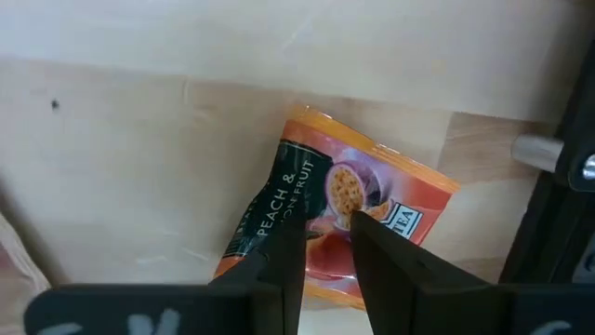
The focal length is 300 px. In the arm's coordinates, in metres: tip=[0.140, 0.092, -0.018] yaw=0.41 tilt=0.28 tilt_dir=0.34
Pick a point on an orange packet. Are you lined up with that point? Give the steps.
Orange packet: at (339, 175)
Going straight down, the gripper lands at: (328, 221)
Offset right in the image ≈ 0.002 m
Offset up in the image ≈ 0.019 m
Image right, in the arm's axes = (cos(yaw), sin(yaw)) = (cos(0.41), sin(0.41)) = (0.917, 0.399)
Image up, in the arm's axes = (-sin(yaw), cos(yaw)) = (-0.399, 0.917)
Move = offset right × image right + offset up × image up = 0.002 × (0.917, 0.399) + 0.019 × (-0.399, 0.917) = (-0.006, 0.018) m
New position = tip + move = (0.140, 0.092) + (-0.006, 0.018) = (0.134, 0.110) m
Distance to move = √((-0.006)² + 0.018²) = 0.019 m
Lined up (within 0.02 m)? 0.019 < 0.02, so yes
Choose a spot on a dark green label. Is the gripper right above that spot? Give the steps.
Dark green label: at (290, 196)
Going straight down, the gripper lands at: (328, 221)
Offset right in the image ≈ -0.015 m
Offset up in the image ≈ 0.013 m
Image right, in the arm's axes = (cos(yaw), sin(yaw)) = (cos(0.41), sin(0.41)) = (0.917, 0.399)
Image up, in the arm's axes = (-sin(yaw), cos(yaw)) = (-0.399, 0.917)
Move = offset right × image right + offset up × image up = -0.015 × (0.917, 0.399) + 0.013 × (-0.399, 0.917) = (-0.019, 0.006) m
New position = tip + move = (0.140, 0.092) + (-0.019, 0.006) = (0.121, 0.098) m
Distance to move = √((-0.019)² + 0.006²) = 0.01992 m
Lined up (within 0.02 m)? 0.01992 < 0.02, so yes
